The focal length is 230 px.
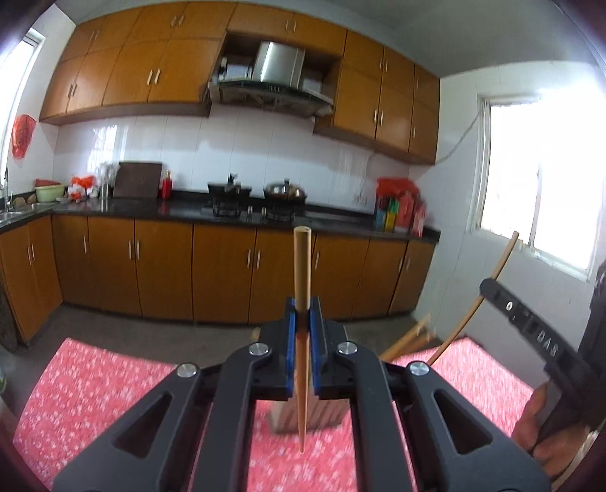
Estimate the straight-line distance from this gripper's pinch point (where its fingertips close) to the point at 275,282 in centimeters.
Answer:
137.2

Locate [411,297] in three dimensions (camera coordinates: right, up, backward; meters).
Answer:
(1.001, -0.462, -1.932)

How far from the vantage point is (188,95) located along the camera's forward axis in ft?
3.706

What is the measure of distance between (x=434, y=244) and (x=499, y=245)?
2.112 ft

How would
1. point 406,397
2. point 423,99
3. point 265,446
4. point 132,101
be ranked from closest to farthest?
1. point 406,397
2. point 265,446
3. point 132,101
4. point 423,99

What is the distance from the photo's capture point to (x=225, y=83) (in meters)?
1.124

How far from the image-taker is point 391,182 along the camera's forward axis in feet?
6.657

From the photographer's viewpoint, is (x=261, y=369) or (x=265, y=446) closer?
(x=261, y=369)

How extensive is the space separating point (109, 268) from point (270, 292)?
3.612 feet

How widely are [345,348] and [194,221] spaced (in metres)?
1.303

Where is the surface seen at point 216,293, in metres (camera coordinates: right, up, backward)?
(-0.538, -0.289, -1.377)

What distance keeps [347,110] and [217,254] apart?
1343mm

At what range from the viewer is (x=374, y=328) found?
69.49 inches

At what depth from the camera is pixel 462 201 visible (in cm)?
157.7

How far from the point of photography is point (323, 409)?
28.9 centimetres

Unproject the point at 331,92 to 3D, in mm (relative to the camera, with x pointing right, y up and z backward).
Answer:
(224, 1190, -1491)

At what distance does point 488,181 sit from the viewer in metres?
1.435

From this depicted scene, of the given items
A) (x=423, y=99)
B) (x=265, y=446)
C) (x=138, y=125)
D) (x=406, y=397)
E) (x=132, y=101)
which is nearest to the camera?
(x=406, y=397)

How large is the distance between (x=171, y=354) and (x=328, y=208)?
5.474ft

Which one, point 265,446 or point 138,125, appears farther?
point 138,125

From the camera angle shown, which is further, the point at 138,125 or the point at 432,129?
the point at 432,129

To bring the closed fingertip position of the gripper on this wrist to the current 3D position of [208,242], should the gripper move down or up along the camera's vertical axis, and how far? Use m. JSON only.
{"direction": "up", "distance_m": 0.060}

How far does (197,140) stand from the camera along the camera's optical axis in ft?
5.100

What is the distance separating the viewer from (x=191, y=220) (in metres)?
1.203

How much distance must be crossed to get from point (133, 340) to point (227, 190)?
1122mm

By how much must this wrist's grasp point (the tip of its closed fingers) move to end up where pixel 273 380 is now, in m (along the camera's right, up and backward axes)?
(-0.009, -0.009, 0.064)

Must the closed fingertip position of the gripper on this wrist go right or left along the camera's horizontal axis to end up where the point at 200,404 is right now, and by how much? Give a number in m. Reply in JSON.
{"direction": "left", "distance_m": 0.033}
